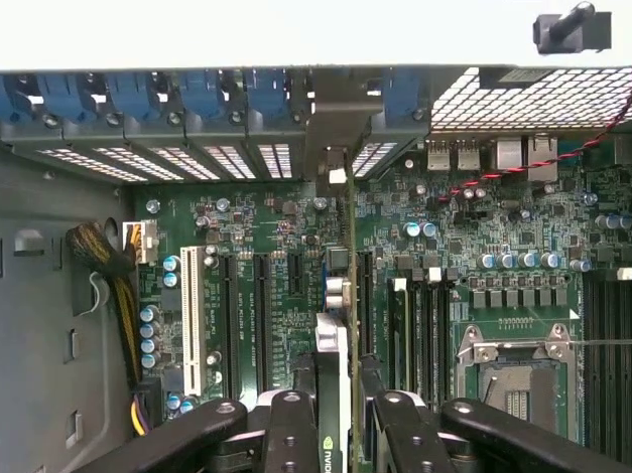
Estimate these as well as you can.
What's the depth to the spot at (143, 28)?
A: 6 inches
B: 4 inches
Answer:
B
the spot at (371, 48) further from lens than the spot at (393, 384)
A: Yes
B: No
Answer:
B
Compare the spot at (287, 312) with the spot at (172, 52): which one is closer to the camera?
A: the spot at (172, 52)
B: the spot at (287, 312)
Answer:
A
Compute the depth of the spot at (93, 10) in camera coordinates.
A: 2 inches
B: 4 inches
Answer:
B
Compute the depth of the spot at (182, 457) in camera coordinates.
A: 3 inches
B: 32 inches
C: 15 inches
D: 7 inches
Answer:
A
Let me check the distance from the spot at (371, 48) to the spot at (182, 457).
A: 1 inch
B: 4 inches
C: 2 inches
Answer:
B
